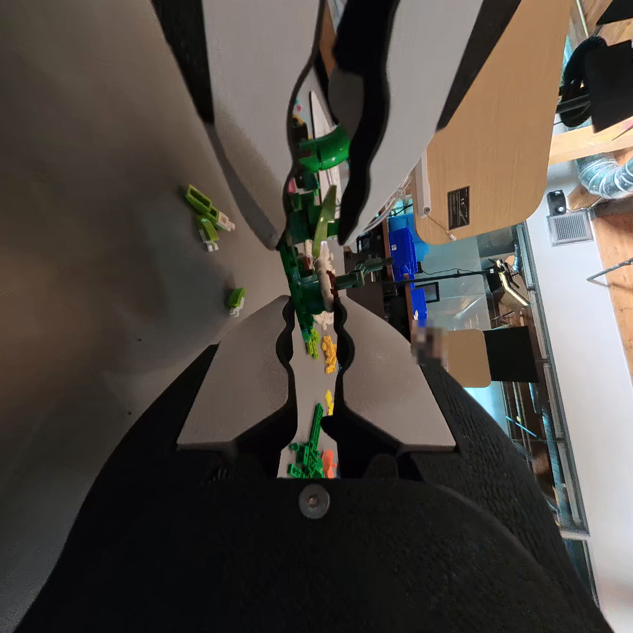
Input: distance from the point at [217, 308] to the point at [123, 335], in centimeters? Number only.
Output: 6.3
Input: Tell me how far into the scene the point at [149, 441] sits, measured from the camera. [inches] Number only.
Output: 2.5
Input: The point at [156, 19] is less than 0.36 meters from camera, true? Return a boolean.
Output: True
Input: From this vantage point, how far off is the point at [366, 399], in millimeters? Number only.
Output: 75
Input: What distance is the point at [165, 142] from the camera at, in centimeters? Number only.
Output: 14.6
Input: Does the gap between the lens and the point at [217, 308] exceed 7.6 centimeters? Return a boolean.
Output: True
